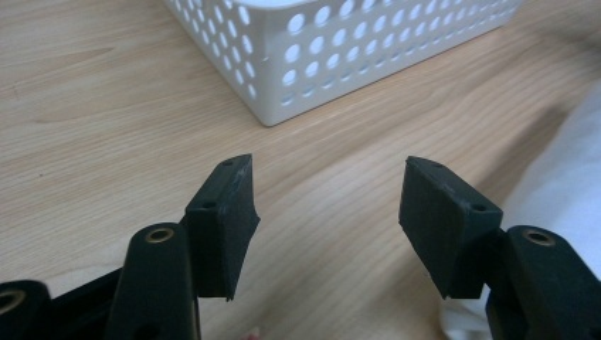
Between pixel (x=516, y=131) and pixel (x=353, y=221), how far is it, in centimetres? The distance is about 14.3 cm.
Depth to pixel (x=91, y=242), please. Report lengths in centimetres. Looks like 14.5 cm.
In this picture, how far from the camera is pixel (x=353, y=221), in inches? It's about 6.4 in away.
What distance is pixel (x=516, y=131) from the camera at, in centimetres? Estimated at 21.3 cm.
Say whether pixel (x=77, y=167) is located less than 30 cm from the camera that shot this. Yep.
